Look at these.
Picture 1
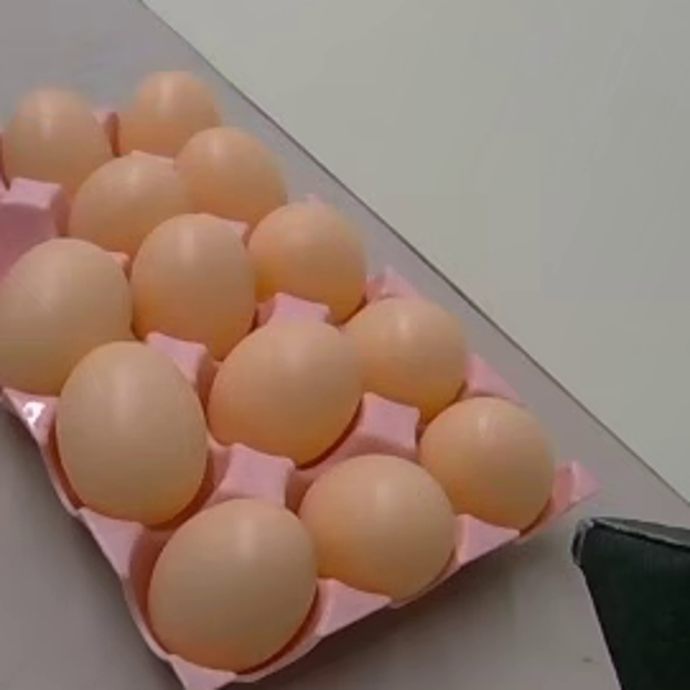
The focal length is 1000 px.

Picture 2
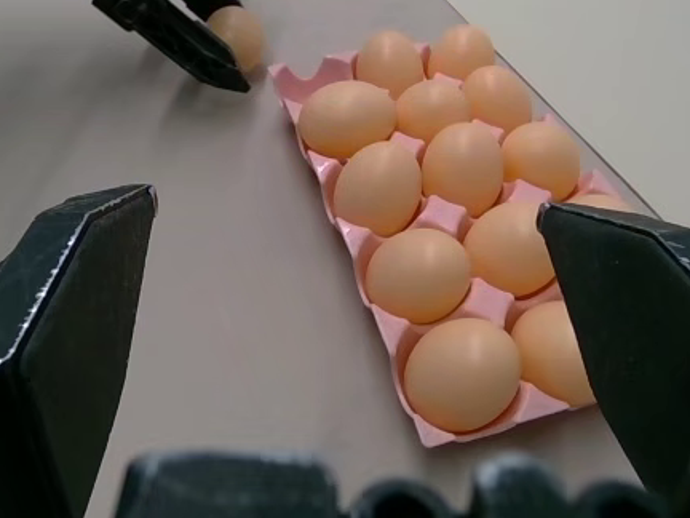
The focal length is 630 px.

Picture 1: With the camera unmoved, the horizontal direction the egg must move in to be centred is right.
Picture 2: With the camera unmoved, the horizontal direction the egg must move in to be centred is left.
